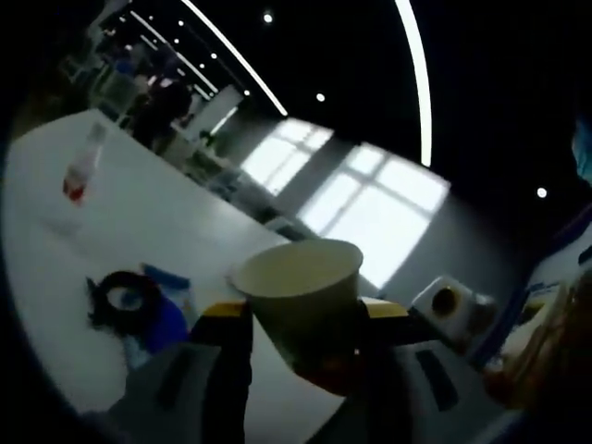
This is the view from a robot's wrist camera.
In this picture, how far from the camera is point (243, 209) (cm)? 280.0
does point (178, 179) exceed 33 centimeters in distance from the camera Yes
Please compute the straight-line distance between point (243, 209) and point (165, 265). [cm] 256.9
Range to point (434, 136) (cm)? 213.5
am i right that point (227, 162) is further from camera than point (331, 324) Yes
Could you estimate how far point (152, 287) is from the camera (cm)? 21.2
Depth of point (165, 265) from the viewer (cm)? 31.2
